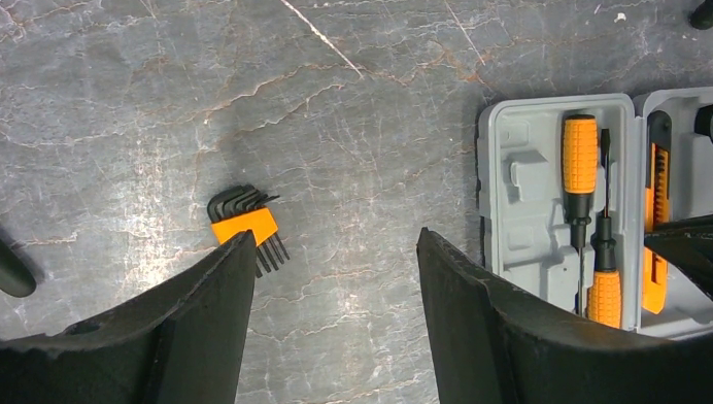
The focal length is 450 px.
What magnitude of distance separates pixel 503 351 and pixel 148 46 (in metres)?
0.252

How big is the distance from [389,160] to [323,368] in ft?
0.493

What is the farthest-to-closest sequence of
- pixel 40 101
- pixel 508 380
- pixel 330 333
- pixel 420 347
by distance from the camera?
1. pixel 420 347
2. pixel 330 333
3. pixel 40 101
4. pixel 508 380

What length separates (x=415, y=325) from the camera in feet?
1.071

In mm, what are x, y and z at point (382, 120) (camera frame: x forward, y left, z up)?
(295, -17, 54)

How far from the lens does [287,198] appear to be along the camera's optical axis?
28.5cm

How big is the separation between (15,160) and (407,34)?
9.59 inches

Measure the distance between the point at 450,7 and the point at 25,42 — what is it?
254 mm

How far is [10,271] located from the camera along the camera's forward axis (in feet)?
0.767

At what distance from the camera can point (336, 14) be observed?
275 millimetres

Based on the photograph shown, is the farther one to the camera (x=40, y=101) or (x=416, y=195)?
(x=416, y=195)

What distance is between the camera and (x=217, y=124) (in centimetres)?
26.5

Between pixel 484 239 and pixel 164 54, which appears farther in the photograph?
pixel 484 239

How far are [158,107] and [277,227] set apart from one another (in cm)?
10.0

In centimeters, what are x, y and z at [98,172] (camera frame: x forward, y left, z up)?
(25.1, 14.9, 1.7)

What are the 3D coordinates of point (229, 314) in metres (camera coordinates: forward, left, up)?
(0.111, 0.032, -0.028)

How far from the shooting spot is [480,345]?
0.280 feet

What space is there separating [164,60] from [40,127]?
0.077 meters

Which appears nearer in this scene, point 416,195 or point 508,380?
point 508,380

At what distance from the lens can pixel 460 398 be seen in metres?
0.101

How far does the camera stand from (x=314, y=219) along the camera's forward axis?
292 millimetres

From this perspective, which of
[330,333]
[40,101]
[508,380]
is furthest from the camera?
[330,333]

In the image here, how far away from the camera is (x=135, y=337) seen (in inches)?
2.58
